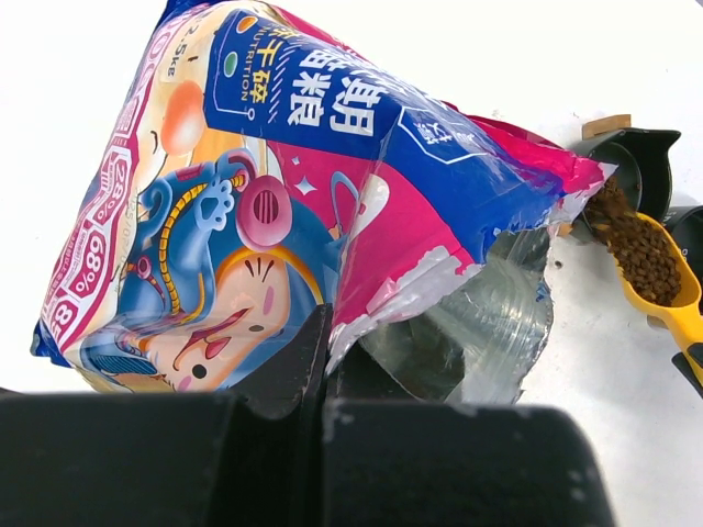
The camera is separated from the surface at (95, 328) by 21 centimeters.
The vector from the surface at (670, 292) to the surface at (52, 244) has a length of 56 centimeters.
The picture puts the surface at (52, 244) at a depth of 36 centimeters.
Looking at the surface at (670, 292) and the surface at (289, 389), the camera sits closer to the surface at (289, 389).
The actual distance between the surface at (95, 328) and the surface at (289, 389) is close to 17 centimeters.
The segment joining the surface at (623, 138) and the surface at (370, 497) has a length of 54 centimeters.
The range from the camera to the surface at (660, 191) is 47 centimeters.
Along the camera's viewing axis, the surface at (370, 497) is 3 centimeters out.
